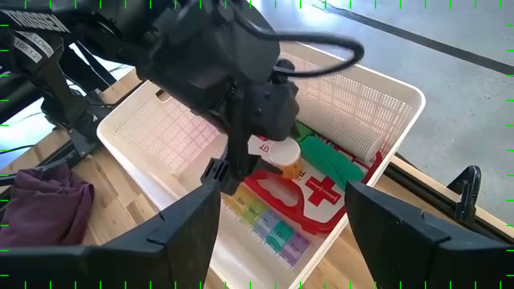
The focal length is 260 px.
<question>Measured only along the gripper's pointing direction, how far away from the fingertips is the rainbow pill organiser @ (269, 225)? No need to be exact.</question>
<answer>288 millimeters</answer>
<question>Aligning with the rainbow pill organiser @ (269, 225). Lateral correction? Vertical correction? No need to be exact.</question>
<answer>Left by 1 millimeter and down by 245 millimeters</answer>
